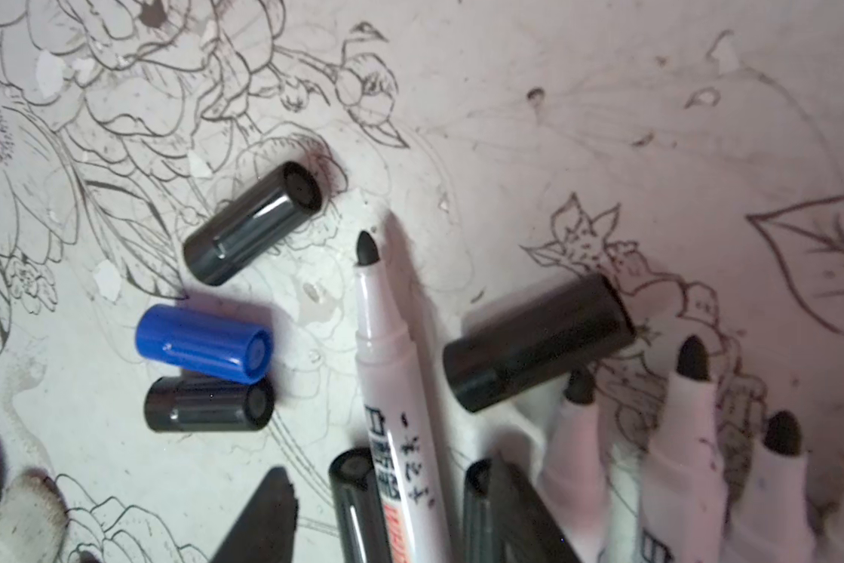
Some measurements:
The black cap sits 12.0 centimetres from the camera.
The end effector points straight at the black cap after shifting 0.7 centimetres left and 3.1 centimetres down.
